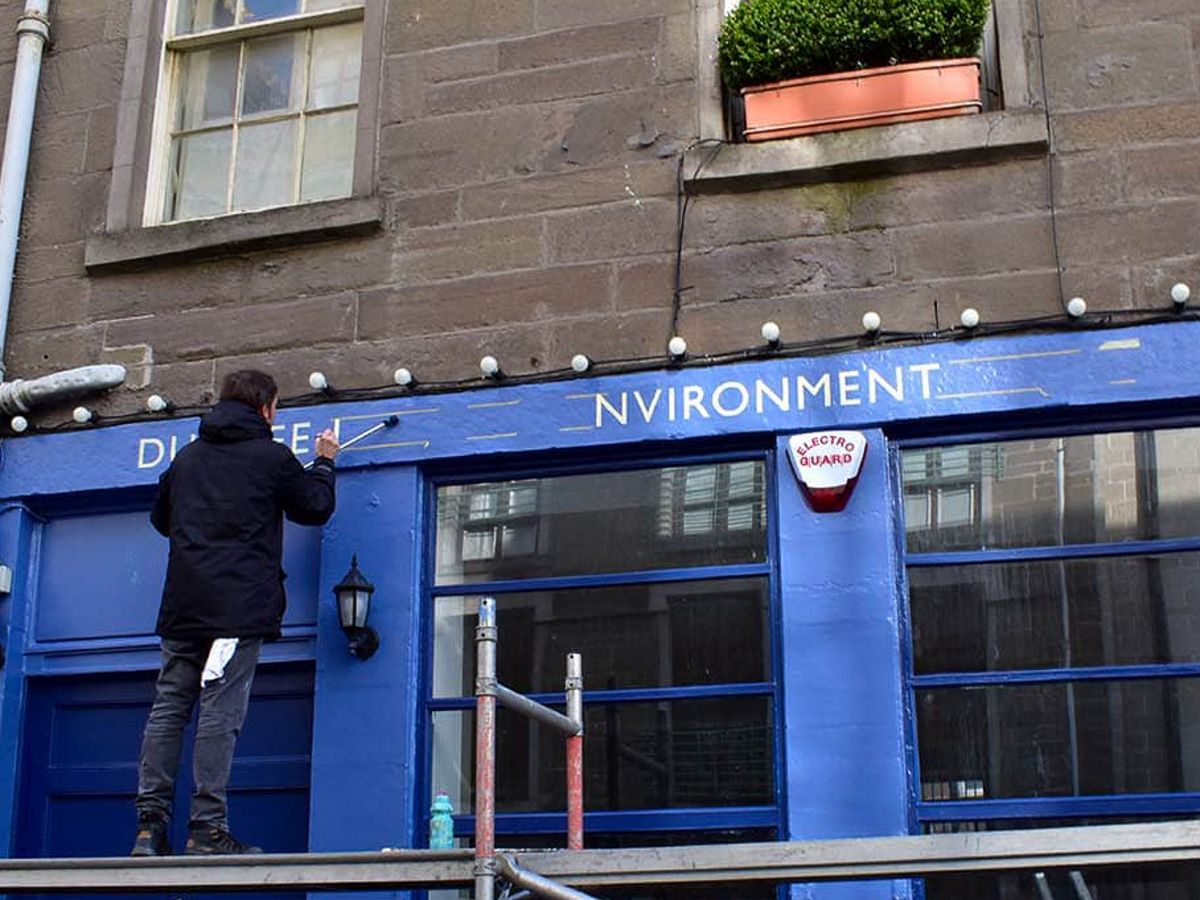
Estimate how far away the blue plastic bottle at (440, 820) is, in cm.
609.0
